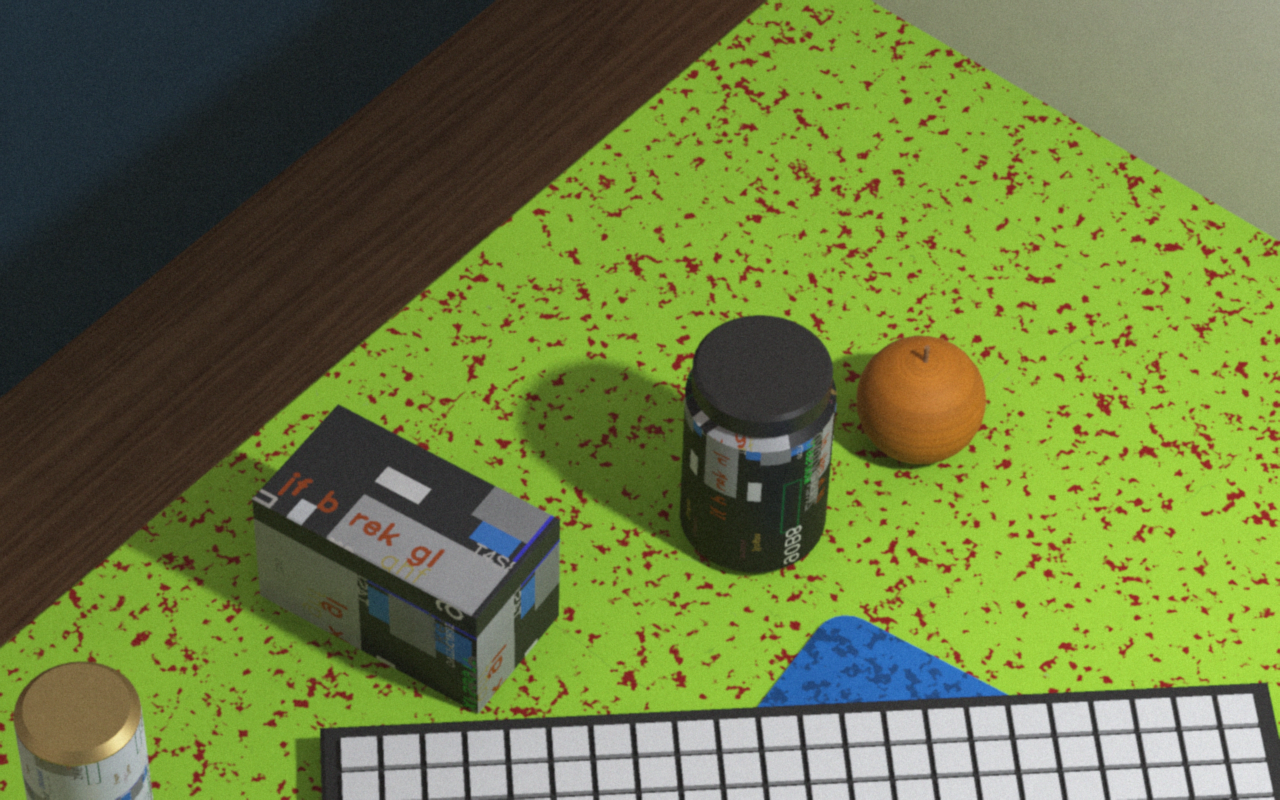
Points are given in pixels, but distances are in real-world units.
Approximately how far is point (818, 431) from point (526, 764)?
0.20 metres

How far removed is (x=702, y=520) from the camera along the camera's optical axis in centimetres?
188.2

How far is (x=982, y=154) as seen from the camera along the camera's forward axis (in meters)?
2.08

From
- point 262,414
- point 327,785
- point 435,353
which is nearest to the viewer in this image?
point 327,785

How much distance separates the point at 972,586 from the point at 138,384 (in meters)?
1.14

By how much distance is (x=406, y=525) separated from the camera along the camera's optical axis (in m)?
1.82

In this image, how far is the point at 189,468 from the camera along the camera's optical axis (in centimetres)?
285.9

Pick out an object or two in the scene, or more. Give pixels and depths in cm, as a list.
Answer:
- jar [757,444]: 182.6 cm

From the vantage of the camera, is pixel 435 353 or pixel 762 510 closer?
pixel 762 510

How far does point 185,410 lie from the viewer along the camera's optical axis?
2893 mm

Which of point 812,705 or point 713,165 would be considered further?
point 713,165

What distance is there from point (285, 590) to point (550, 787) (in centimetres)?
16.5

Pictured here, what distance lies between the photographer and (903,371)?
1911mm

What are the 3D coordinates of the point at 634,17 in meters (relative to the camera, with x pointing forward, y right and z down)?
(3.158, -0.004, -0.299)

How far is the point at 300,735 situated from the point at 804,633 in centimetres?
23.9

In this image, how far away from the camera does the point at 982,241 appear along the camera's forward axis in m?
2.04

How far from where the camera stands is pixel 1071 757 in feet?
5.96

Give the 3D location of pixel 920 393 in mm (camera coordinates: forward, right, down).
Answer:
(1906, 133, -3)
